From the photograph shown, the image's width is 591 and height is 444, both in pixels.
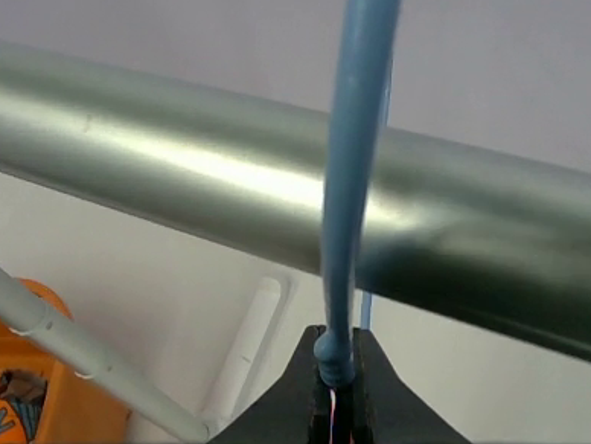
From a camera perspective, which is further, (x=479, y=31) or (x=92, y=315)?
(x=92, y=315)

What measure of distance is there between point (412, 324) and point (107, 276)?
1.209 ft

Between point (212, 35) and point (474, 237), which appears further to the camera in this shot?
point (212, 35)

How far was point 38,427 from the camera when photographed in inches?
17.96

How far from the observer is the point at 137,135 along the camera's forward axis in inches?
4.42

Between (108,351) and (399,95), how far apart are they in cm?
28.8

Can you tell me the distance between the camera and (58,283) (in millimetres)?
743

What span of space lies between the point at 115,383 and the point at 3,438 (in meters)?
0.12

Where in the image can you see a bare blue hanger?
(366, 72)

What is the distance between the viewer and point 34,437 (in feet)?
1.49

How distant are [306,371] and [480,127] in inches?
15.87

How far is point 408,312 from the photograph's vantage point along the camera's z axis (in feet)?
2.05

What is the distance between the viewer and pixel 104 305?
0.71 meters

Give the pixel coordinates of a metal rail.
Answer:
[465,240]

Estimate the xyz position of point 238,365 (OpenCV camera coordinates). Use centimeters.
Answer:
(-5.8, 14.8, 61.5)

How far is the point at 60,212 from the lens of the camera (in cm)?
80.8

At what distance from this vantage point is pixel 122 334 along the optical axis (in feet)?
2.24

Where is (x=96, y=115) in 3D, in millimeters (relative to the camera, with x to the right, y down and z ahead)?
(-37, -20, 116)

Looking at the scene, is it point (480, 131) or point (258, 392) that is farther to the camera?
point (258, 392)
